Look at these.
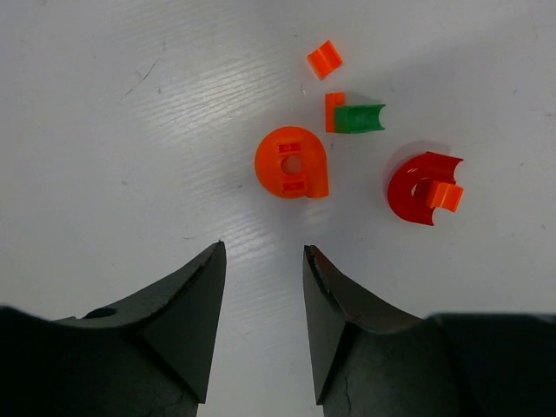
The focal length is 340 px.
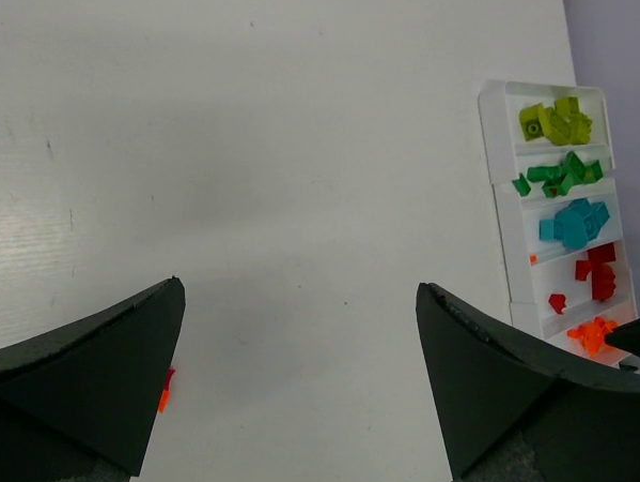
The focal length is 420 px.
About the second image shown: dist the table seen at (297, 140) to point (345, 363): 24 cm
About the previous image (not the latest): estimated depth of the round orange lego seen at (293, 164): 22 cm
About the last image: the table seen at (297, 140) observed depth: 44 cm
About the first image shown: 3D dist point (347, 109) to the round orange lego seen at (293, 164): 5 cm
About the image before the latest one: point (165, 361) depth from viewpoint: 7 cm
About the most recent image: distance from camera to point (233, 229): 40 cm
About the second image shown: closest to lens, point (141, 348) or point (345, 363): point (141, 348)
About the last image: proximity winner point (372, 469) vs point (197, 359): point (197, 359)
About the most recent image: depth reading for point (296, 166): 43 cm
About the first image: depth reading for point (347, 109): 19 cm
